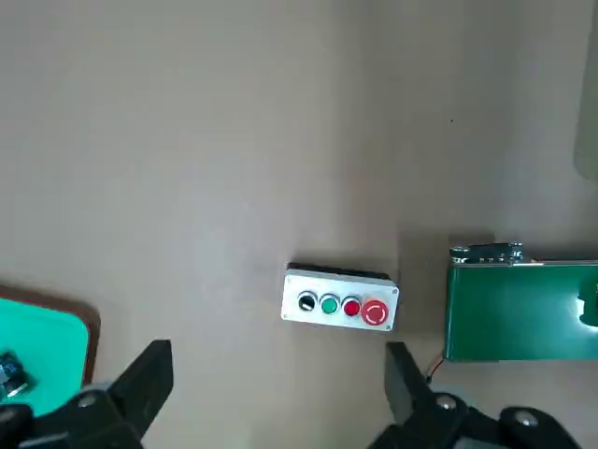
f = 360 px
Right now, the control box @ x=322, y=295 is 0.385 m from the gripper tips.
